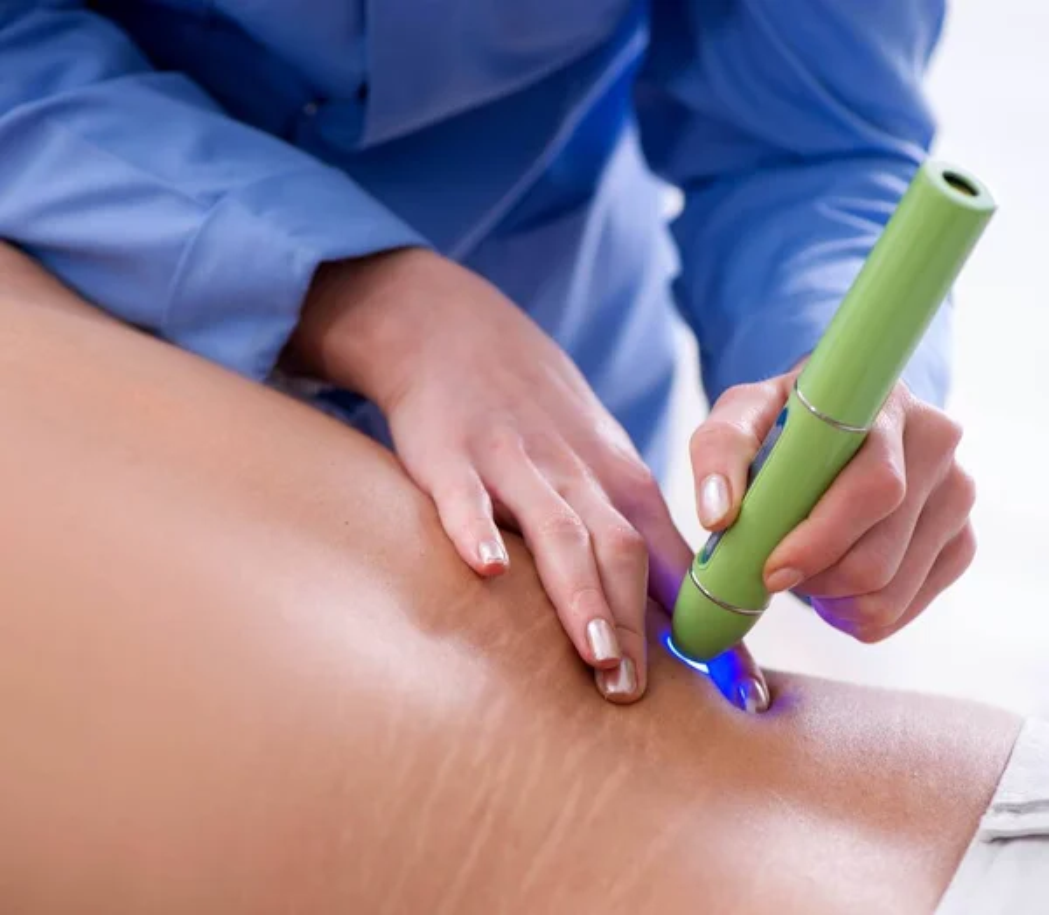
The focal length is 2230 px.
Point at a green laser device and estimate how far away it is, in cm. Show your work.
Location: (834, 399)
Endpoints: (687, 655), (964, 172)
Size in the image = √((964 − 687)² + (655 − 172)²) = 557 px
Actual size ≈ 18.5 cm
Distance from the camera = focal length × actual size / size in the image = 2230 × 18.5 / 557 = 74.1 cm
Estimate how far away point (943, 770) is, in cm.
78.3
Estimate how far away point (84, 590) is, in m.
0.745
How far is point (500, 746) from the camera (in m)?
0.756
